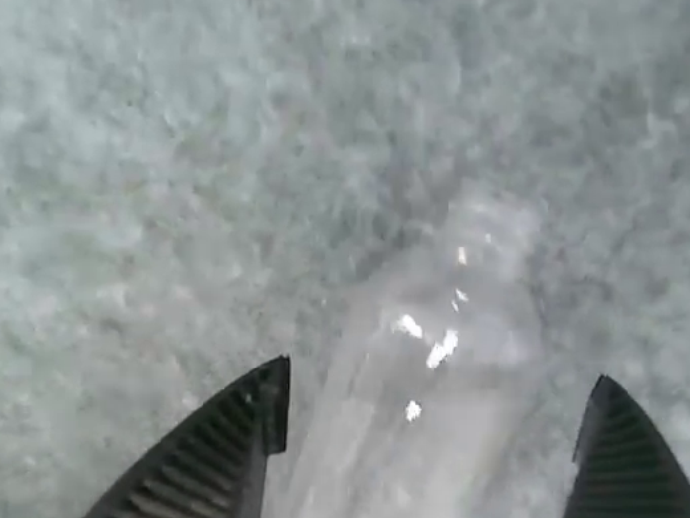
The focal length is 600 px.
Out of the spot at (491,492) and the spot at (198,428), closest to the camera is the spot at (198,428).
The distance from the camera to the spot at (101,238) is 14.5 cm.
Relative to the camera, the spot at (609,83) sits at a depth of 13.3 cm.
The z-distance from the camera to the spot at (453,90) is 13.3 cm.
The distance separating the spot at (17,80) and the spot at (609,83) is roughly 13.0 cm.
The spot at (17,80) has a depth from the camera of 13.5 cm.
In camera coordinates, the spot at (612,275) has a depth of 14.7 cm.
